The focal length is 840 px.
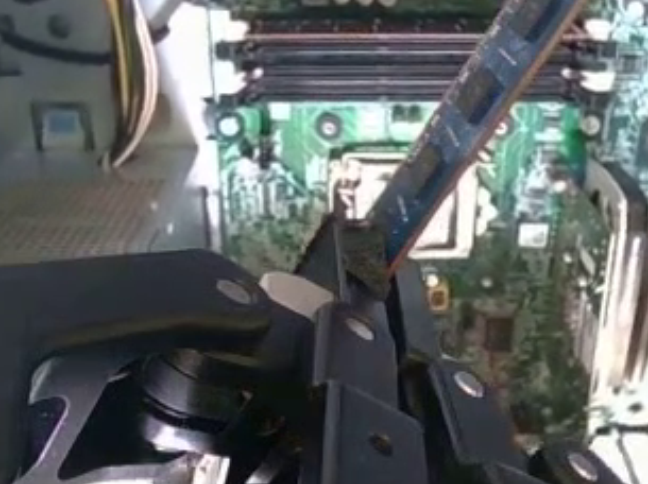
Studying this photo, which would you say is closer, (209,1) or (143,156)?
(209,1)

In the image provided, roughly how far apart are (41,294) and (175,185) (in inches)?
10.13

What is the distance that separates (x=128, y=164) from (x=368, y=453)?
11.78 inches

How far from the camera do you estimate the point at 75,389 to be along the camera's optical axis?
0.301ft

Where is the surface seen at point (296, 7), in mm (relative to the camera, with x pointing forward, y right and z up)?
(348, -11, 94)

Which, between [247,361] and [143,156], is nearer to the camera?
[247,361]

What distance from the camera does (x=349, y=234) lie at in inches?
6.10

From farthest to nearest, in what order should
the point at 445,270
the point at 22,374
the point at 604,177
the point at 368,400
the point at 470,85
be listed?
the point at 445,270, the point at 604,177, the point at 470,85, the point at 368,400, the point at 22,374

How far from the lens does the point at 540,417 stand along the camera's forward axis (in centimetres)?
42.9

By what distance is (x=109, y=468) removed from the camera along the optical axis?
0.098m

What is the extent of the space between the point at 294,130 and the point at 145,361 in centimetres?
27.8

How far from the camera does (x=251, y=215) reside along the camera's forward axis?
391 mm

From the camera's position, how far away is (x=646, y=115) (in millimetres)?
365

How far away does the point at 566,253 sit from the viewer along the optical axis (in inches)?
14.56

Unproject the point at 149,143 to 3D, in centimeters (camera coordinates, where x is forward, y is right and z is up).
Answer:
(38.4, -7.8, 4.4)

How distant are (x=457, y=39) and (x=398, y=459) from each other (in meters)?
0.278

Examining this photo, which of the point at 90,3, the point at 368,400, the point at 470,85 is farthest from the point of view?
the point at 90,3

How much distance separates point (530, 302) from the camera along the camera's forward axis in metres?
0.405

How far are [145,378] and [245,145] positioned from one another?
27.8 centimetres

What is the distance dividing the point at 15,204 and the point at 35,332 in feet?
0.865

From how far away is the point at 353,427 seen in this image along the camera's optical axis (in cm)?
9.1

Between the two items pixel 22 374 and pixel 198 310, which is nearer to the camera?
pixel 22 374

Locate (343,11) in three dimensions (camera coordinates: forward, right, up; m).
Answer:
(0.346, 0.008, 0.092)
